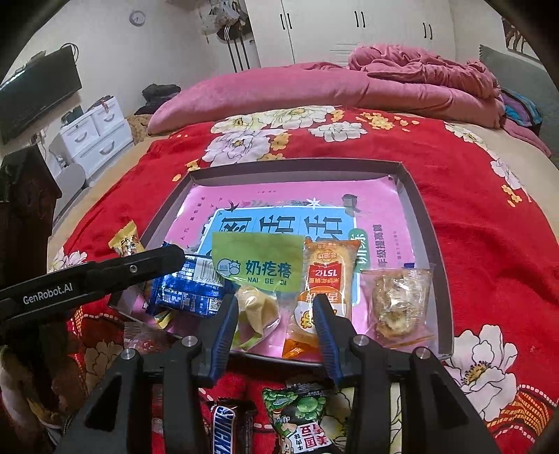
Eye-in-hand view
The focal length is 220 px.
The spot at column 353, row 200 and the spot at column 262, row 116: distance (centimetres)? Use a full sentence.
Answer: Between the spot at column 353, row 200 and the spot at column 262, row 116, the distance is 37 cm.
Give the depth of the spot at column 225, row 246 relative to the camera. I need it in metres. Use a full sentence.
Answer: The estimated depth of the spot at column 225, row 246 from the camera is 0.17 m.
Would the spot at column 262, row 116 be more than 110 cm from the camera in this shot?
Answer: no
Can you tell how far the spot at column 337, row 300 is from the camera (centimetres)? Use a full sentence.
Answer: In camera coordinates, the spot at column 337, row 300 has a depth of 14 cm.
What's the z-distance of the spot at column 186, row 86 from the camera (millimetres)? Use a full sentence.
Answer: Measured from the camera, the spot at column 186, row 86 is 1956 mm away.
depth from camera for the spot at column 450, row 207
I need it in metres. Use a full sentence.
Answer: The camera is separated from the spot at column 450, row 207 by 0.19 m.
